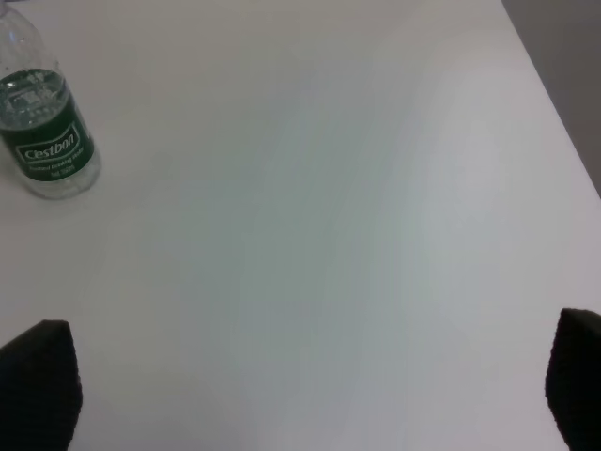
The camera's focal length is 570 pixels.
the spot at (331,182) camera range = 34 centimetres
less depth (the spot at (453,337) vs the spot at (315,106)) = The spot at (453,337)
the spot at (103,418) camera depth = 25 centimetres
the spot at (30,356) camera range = 10 centimetres
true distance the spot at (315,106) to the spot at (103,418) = 23 centimetres
